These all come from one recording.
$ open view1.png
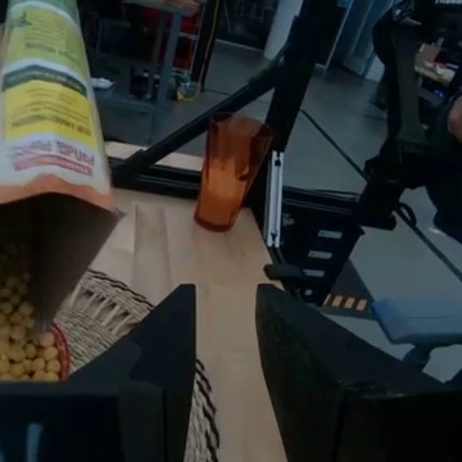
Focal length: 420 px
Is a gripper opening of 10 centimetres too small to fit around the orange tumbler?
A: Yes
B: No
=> B
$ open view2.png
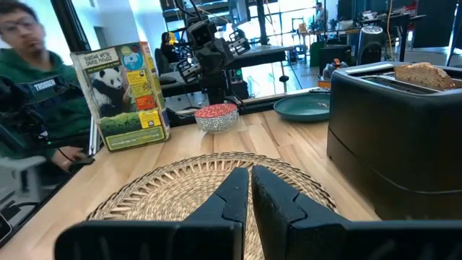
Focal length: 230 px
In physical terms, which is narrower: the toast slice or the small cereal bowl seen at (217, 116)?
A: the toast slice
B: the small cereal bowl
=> A
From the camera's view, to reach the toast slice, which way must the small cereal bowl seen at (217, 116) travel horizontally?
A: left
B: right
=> B
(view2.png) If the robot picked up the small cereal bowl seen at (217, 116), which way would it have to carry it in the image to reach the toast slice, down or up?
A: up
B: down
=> A
